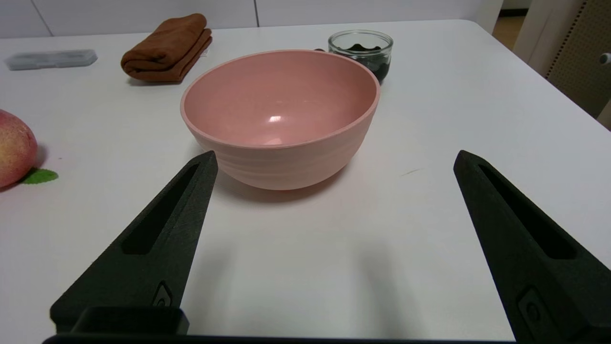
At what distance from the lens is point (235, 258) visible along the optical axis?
0.22 meters

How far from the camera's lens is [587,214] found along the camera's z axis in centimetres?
23.4

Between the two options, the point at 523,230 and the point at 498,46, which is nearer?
the point at 523,230

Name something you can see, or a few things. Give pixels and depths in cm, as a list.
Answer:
- bar (50,59): 50.2 cm

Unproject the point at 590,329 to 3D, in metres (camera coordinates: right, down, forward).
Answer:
(0.055, 0.030, 0.060)

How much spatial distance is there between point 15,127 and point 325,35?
1.468ft

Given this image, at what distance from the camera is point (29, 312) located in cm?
19.7

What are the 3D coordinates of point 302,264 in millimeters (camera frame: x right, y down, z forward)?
(-4, 62, 214)

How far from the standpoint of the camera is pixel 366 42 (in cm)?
38.6

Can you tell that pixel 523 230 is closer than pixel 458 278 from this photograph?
Yes

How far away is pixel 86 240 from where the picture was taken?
9.33 inches

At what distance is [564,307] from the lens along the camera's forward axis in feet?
0.20

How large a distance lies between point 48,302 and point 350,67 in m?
0.28

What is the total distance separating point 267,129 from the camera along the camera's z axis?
315 millimetres

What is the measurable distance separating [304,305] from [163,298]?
0.13 m

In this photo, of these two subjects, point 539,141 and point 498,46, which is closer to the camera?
point 539,141

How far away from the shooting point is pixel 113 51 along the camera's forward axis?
533mm

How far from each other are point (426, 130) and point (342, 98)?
0.326 feet
